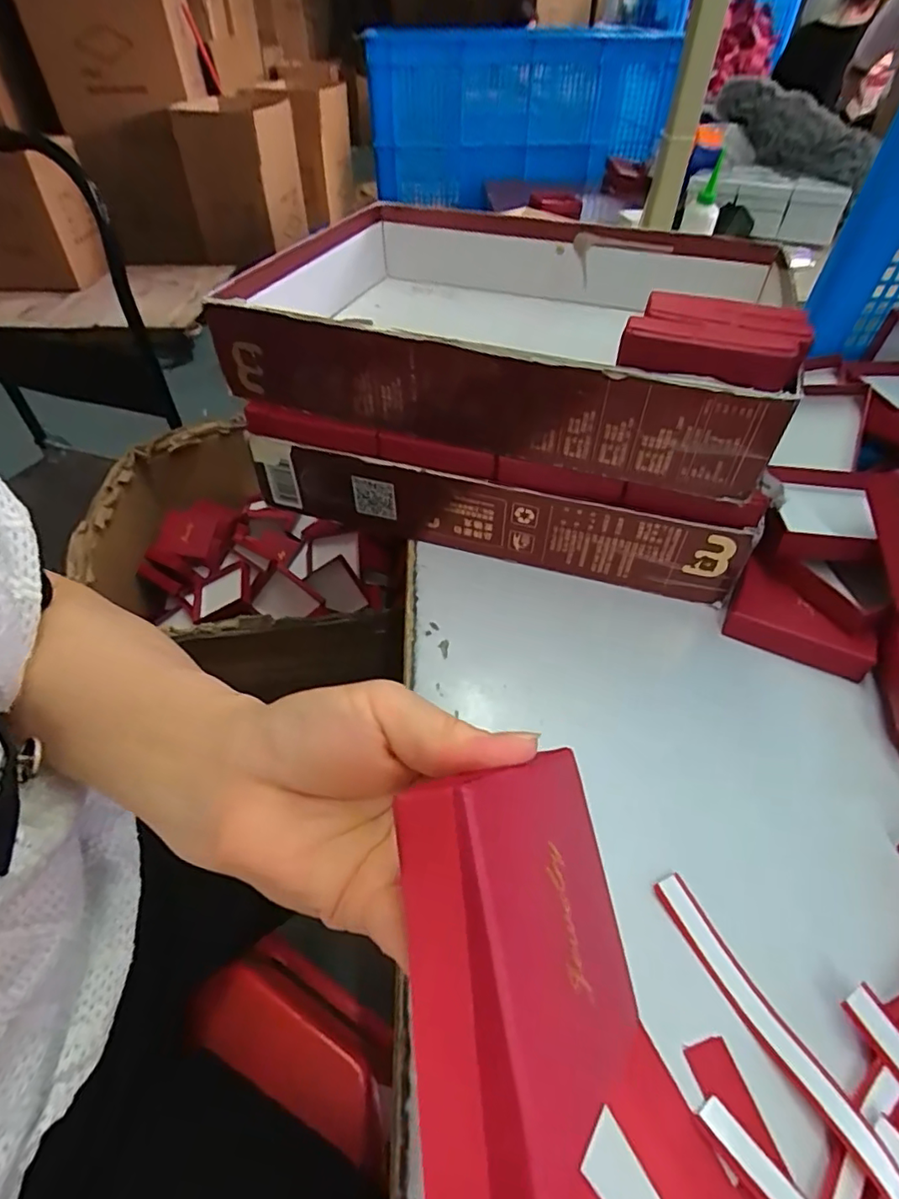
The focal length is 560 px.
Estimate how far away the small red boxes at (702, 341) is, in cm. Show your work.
Opposite edges: (622, 331), (807, 355)
Actual size ≈ 10.7 cm
Size in pixels = √((807 - 622)² + (355 - 331)²) = 187 px
Depth = focal length · actual size / size in pixels = 560 · 10.7 / 187 = 32.0 cm
